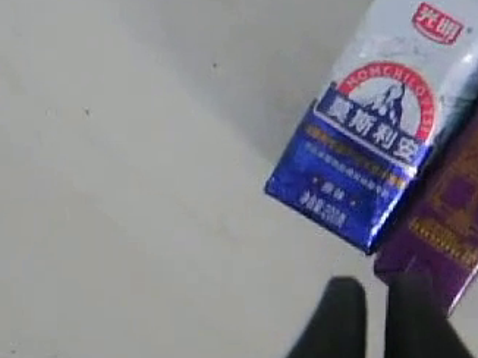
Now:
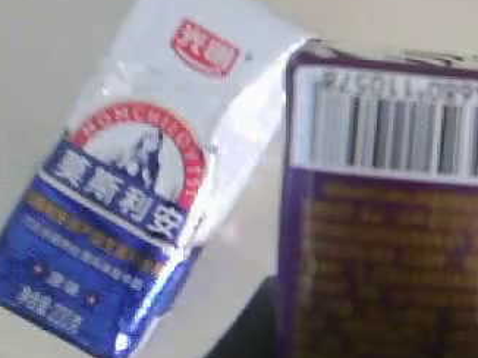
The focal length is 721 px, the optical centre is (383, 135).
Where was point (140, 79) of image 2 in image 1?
[388, 46]
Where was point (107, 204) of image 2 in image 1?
[364, 135]
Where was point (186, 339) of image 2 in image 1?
hidden
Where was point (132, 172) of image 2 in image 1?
[382, 113]
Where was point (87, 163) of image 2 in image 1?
[350, 106]
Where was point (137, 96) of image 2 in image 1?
[386, 58]
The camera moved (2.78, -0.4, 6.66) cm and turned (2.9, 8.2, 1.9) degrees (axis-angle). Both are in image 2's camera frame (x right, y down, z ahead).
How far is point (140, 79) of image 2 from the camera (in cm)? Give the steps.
Match in image 1: (388, 46)
Lens distortion: small
Corrected for the turn = (388, 46) rotated by (-2.9, -8.2, -1.9) degrees = (282, 84)
Shift in x = 282 - 140 = 142 px
Pixels from centre = 282 - 383 = -101 px
Depth = (focal length * move right - pixels from centre * move ahead) / shift = (721 * 2.78 - (-101) * 6.66) / 142 = (2004.38 - (-672.66)) / 142 = 2677.04 / 142 = 18.9 cm
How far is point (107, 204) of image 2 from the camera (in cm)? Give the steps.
Match in image 1: (364, 135)
Lens distortion: small
Corrected for the turn = (364, 135) rotated by (-2.9, -8.2, -1.9) degrees = (260, 174)
Shift in x = 260 - 107 = 153 px
Pixels from centre = 260 - 383 = -123 px
Depth = (focal length * move right - pixels from centre * move ahead) / shift = (721 * 2.78 - (-123) * 6.66) / 153 = (2004.38 - (-819.18)) / 153 = 2823.56 / 153 = 18.5 cm
